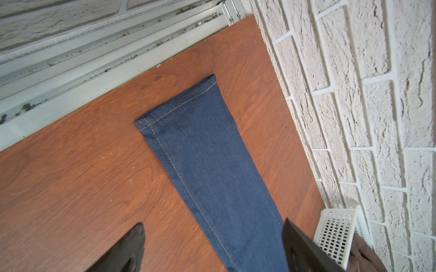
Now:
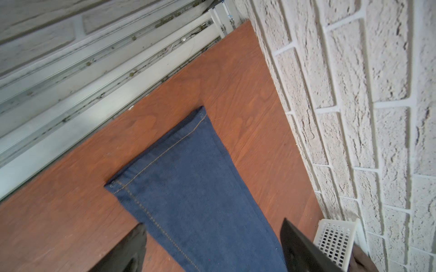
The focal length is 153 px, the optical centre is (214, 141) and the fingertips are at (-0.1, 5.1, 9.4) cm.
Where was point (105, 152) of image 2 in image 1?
[137, 96]
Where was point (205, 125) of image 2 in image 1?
[215, 90]
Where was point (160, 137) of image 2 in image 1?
[179, 93]
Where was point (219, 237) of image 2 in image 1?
[226, 196]
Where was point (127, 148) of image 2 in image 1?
[154, 97]
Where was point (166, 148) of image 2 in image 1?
[183, 101]
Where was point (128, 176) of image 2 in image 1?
[153, 117]
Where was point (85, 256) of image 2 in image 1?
[115, 181]
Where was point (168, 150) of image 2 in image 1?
[185, 103]
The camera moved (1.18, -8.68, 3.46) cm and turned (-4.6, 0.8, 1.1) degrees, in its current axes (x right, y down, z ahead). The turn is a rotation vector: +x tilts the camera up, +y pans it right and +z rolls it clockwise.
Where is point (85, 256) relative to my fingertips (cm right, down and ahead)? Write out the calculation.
Match in image 1: (115, 181)
Lens distortion: small
Corrected for the turn = (115, 181) rotated by (4.6, -0.8, -1.1) degrees = (114, 170)
Parallax in y = 170 - 256 = -86 px
Pixels from centre = 170 - 141 = 29 px
Depth = (focal length * move down - pixels from centre * move ahead) / parallax = (153 * (-8.68) - 29 * 3.46) / (-86) = (-1328.04 - 100.34) / (-86) = -1428.38 / (-86) = 16.6 cm
Right of the camera ~ -14.0 cm
Down from the camera ~ 11.7 cm
From the fingertips = (right, down, depth) - fingertips = (-14.0, 11.7, 16.6) - (-0.1, 5.1, 9.4) = (-13.9, 6.6, 7.2) cm
Between the fingers? no
